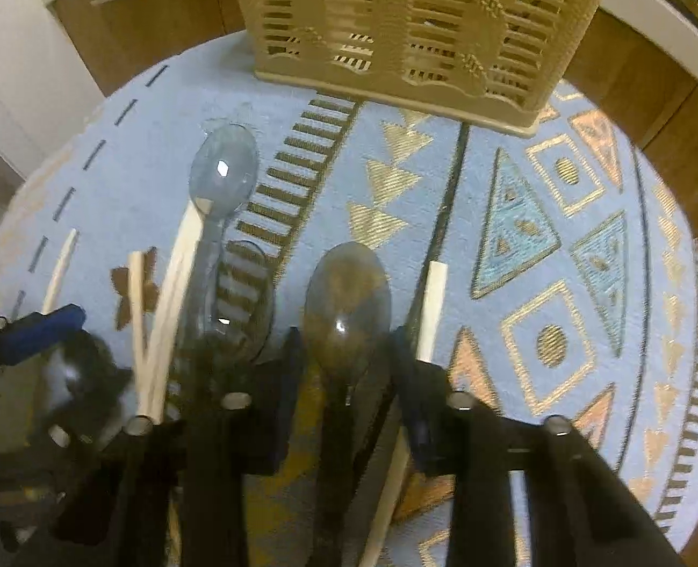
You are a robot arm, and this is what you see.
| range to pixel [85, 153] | 17 cm |
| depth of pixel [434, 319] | 13 cm |
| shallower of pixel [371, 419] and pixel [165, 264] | pixel [371, 419] |
